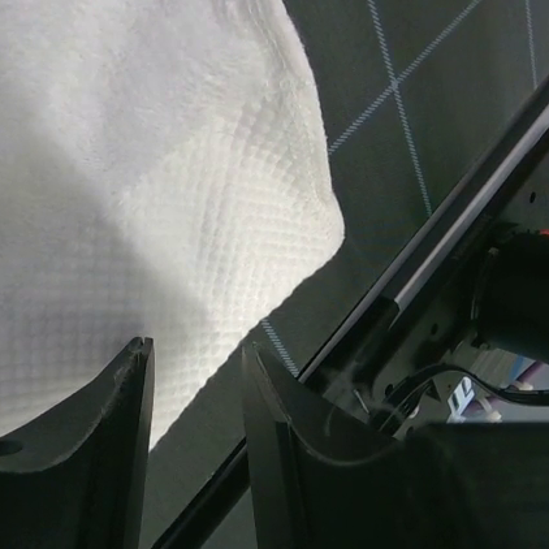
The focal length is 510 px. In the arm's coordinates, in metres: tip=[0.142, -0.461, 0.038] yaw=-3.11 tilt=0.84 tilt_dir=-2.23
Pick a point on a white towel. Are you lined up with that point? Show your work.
White towel: pixel (48, 171)
Going straight down, the gripper lands at: (174, 342)
Gap right in the image ≈ -0.034 m
Gap up in the image ≈ 0.053 m
Image right, in the arm's axes = (cos(yaw), sin(yaw)) = (cos(-3.11), sin(-3.11)) = (-1.000, -0.032)
Image up, in the arm's axes = (-sin(yaw), cos(yaw)) = (0.032, -1.000)
Move = gap right × image right + gap up × image up = -0.034 × (-1.000, -0.032) + 0.053 × (0.032, -1.000) = (0.036, -0.052) m
Target = tip + move = (0.142, -0.461) + (0.036, -0.052) = (0.178, -0.513) m
Length of the move = √(0.036² + (-0.052)²) = 0.063 m
Lined up (within 0.02 m)? 0.063 ≥ 0.02, so no
